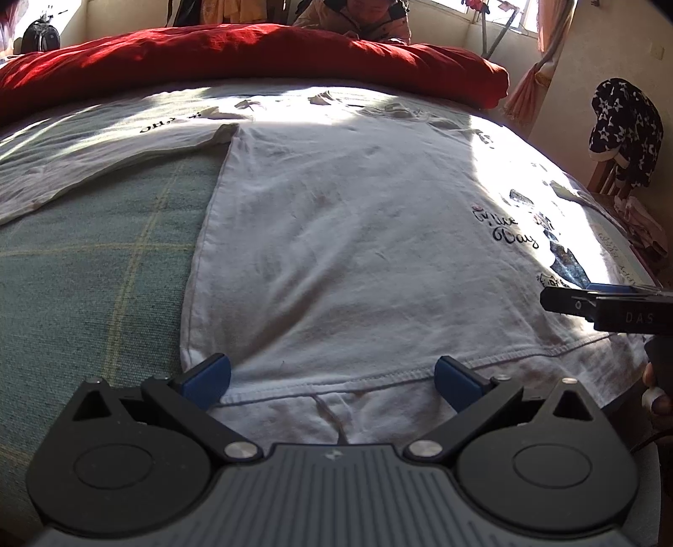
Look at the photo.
- Which has the lower depth value, the spot at pixel (x=311, y=147) or the spot at pixel (x=144, y=104)?
= spot at pixel (x=311, y=147)
- Which has the lower depth value, the spot at pixel (x=457, y=506) or the spot at pixel (x=102, y=99)?
= spot at pixel (x=457, y=506)
- Which has the lower depth value, the spot at pixel (x=168, y=123) or the spot at pixel (x=422, y=249)?
= spot at pixel (x=422, y=249)
- Depth reading at the spot at pixel (x=137, y=367) (cm)?
= 12.4
- So how far is the spot at pixel (x=168, y=123) from the spot at pixel (x=137, y=367) (cm)?
= 34.0
- How long would a straight line from the spot at pixel (x=144, y=104) to the spot at pixel (x=102, y=99) be (cm)?
= 18.1
